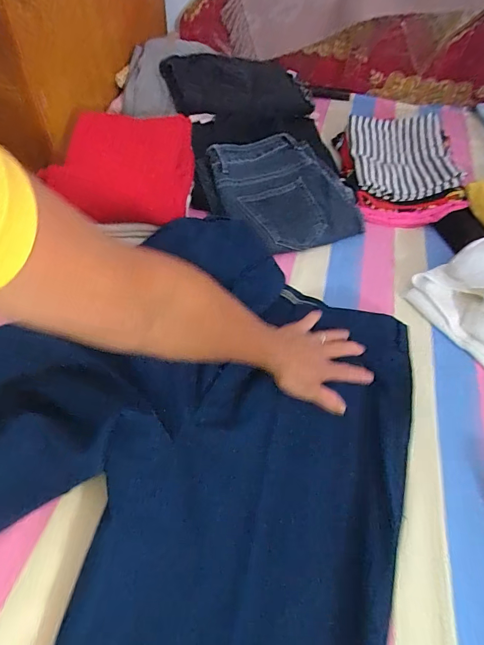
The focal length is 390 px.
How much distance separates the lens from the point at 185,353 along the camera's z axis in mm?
323

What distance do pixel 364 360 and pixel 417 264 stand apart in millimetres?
243

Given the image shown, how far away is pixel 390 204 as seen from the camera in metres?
0.694

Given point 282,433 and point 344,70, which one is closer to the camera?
point 282,433

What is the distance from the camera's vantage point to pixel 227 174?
0.665 metres

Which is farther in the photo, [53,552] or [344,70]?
[344,70]

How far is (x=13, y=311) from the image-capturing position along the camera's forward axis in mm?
209

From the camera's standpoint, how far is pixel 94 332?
23.6 cm

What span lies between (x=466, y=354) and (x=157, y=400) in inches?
16.22

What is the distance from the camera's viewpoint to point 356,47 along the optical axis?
89.1 cm

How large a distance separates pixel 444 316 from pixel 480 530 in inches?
10.96

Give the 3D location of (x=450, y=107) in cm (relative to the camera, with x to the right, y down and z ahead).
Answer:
(50.7, -52.4, 94.1)

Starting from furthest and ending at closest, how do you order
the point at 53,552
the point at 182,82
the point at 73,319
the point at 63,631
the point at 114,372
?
the point at 182,82 > the point at 114,372 > the point at 53,552 > the point at 63,631 > the point at 73,319

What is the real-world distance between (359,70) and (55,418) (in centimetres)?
99.9

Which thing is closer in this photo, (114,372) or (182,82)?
(114,372)

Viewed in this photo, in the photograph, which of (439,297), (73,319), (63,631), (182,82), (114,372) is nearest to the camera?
(73,319)

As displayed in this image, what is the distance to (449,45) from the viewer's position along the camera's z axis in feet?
2.873

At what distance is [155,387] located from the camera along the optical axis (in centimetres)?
43.4

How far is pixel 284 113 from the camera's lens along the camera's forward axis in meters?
0.820

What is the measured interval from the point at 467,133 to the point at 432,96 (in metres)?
0.134

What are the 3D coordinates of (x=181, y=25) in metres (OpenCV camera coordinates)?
(-0.153, -0.754, 0.983)

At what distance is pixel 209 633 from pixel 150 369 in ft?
0.847

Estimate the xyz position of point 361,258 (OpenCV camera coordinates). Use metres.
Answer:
(0.201, -0.107, 0.649)
